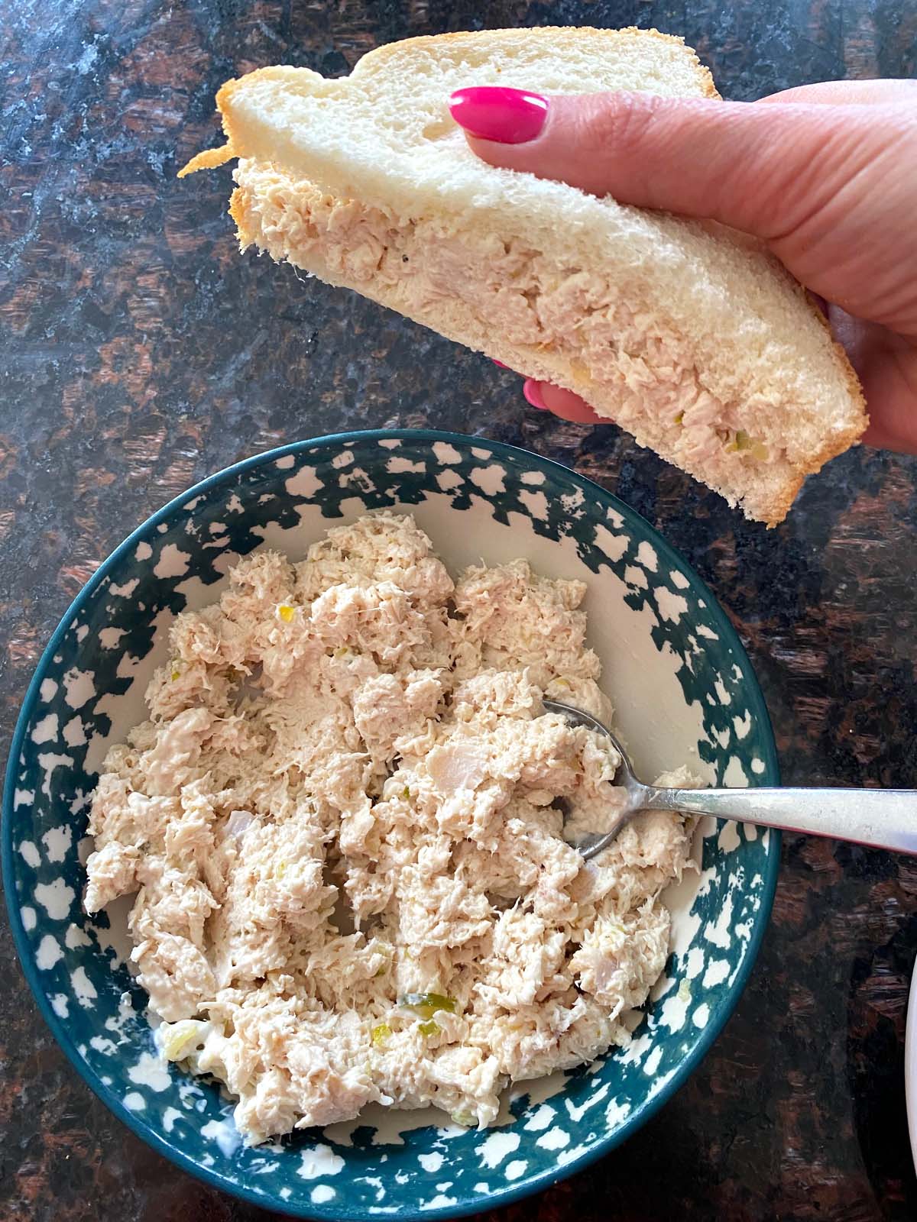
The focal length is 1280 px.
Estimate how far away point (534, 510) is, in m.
0.266
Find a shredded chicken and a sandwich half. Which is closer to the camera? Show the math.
Shredded chicken: at (379, 835), depth ≈ 25.8 cm
Sandwich half: at (543, 253), depth ≈ 22.5 cm
Comparison: 22.5 < 25.8
Closer to the camera: sandwich half
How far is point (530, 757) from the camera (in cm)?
25.3
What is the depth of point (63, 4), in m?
0.308
